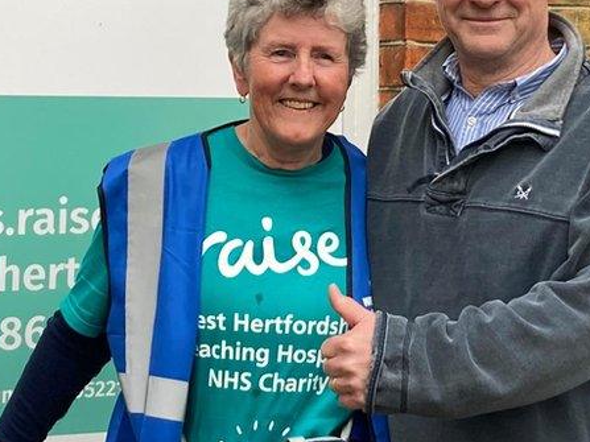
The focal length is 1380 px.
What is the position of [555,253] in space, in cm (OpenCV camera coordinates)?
(42, 5, 220)

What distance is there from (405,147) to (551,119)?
33cm

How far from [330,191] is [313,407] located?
391 mm

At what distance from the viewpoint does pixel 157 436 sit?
2294 millimetres

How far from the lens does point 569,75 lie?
91.7 inches

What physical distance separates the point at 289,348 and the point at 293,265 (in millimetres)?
146

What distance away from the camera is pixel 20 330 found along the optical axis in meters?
3.38

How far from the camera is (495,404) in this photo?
2.08m

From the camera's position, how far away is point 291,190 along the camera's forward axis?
2438 millimetres

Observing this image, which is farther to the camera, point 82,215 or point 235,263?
point 82,215

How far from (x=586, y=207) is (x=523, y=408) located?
345mm

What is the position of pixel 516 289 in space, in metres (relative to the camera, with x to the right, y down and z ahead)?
(0.36, 0.11, 2.22)

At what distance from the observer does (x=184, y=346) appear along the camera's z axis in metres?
2.29

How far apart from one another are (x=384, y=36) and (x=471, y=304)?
1.47m

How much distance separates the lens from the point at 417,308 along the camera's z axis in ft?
7.65

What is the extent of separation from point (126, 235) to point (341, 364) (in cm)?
51

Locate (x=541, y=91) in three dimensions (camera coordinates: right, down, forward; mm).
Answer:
(414, -217, 2299)

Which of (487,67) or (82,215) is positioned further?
(82,215)

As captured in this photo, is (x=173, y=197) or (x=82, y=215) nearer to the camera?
(x=173, y=197)

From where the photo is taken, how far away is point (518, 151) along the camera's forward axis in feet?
7.48

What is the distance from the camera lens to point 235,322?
232 cm
